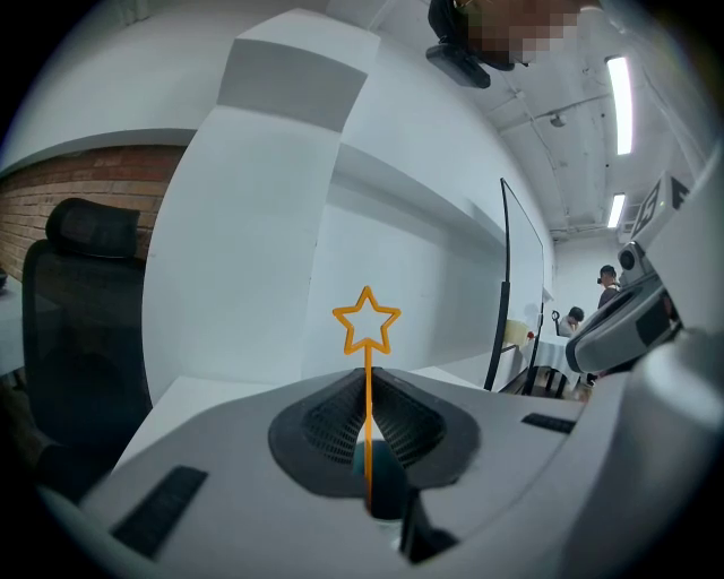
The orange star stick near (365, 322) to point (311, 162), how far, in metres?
0.569 metres
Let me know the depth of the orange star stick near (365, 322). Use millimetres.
666 millimetres
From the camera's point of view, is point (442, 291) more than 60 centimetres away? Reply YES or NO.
YES
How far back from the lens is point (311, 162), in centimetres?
37.9 centimetres
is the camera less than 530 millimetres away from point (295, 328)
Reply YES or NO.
YES
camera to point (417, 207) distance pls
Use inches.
30.5 inches
